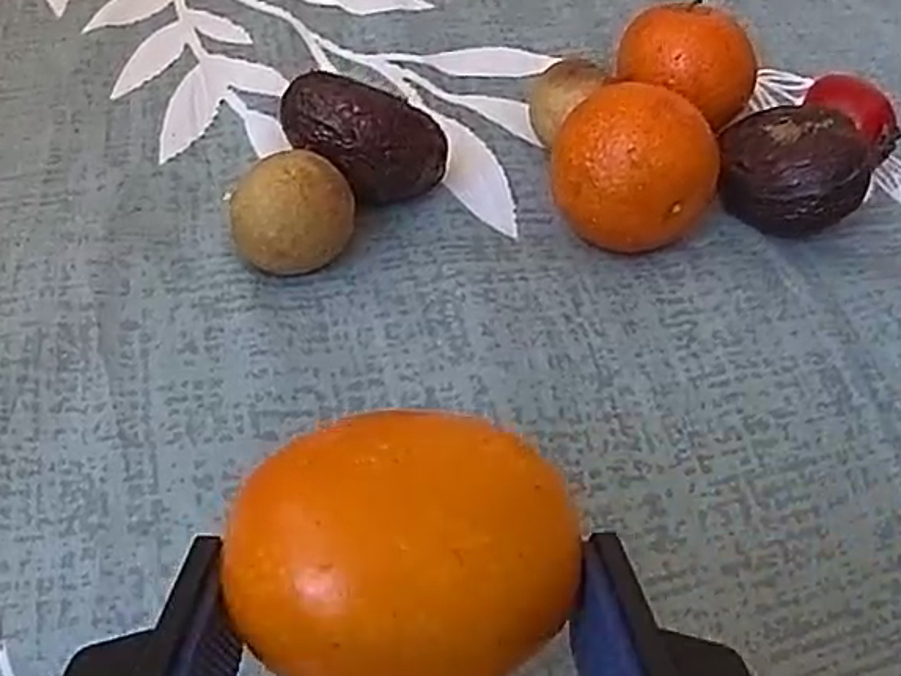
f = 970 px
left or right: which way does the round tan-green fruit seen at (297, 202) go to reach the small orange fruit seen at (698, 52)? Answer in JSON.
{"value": "right"}
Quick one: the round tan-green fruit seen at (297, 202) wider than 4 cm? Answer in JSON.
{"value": false}
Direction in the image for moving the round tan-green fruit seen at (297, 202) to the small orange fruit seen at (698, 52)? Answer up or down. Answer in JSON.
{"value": "up"}
